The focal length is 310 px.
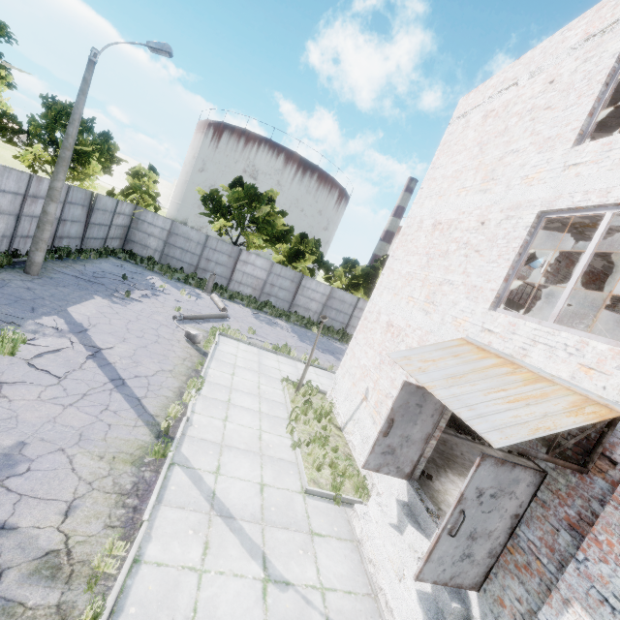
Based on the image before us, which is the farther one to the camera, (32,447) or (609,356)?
(32,447)

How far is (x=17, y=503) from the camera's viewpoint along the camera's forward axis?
14.8 feet

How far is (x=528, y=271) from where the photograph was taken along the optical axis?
13.1 meters

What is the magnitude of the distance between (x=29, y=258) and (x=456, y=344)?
15.7 meters

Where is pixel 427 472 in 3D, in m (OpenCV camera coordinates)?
(2.95, 4.07, 7.77)

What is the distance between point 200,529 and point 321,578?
87.6 inches

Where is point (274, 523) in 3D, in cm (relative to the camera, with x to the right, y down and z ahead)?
(-68, 411, 596)

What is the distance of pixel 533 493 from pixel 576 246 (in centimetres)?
664

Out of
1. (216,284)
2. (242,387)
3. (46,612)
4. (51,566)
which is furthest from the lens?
(216,284)

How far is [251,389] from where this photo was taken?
10859 millimetres

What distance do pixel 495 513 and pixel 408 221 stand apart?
969 centimetres

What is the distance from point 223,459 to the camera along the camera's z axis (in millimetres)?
7039

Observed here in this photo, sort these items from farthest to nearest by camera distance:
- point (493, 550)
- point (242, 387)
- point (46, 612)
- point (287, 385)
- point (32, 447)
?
point (287, 385) > point (242, 387) > point (32, 447) > point (493, 550) > point (46, 612)

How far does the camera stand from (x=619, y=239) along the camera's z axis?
6.75 metres

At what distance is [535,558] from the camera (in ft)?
14.0

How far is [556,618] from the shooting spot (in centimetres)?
368

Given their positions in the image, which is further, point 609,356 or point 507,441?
point 609,356

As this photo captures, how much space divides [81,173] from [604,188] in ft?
87.7

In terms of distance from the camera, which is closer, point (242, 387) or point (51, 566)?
point (51, 566)

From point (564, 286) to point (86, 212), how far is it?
25321 millimetres

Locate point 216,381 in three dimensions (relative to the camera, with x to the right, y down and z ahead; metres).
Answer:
(-3.15, 2.40, 10.43)

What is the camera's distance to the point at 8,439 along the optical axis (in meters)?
5.39

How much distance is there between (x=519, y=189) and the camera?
701 centimetres
